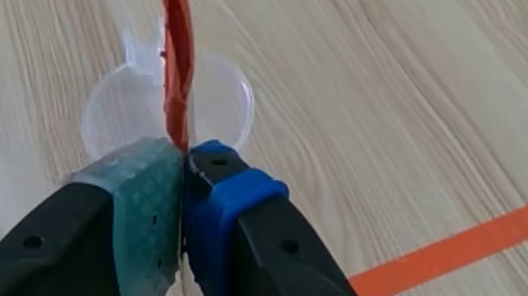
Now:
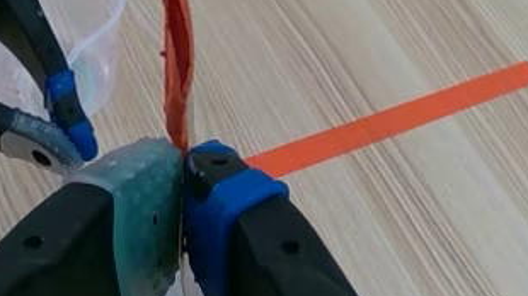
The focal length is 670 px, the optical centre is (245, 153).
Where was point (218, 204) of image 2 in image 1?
on the gripper
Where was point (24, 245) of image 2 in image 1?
on the gripper
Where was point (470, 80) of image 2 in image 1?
out of view
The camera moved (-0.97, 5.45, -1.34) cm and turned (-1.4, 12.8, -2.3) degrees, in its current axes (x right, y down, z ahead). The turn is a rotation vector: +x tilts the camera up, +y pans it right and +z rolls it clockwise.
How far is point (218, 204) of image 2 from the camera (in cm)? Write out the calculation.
Match in image 1: it moves with the camera, so can't triangulate
Depth ≈ 10.2 cm
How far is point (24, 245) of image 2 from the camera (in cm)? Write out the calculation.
Match in image 1: it moves with the camera, so can't triangulate
Depth ≈ 8.7 cm
